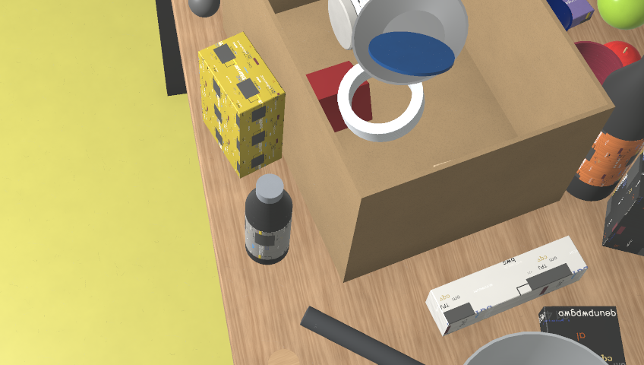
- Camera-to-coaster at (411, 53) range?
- 116 centimeters
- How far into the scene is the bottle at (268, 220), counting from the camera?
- 112 centimeters
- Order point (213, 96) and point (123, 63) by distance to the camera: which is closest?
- Point (213, 96)
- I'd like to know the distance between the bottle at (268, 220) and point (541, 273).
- 33 centimeters
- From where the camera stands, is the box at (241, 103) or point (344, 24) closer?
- The box at (241, 103)
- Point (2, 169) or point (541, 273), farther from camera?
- Point (2, 169)
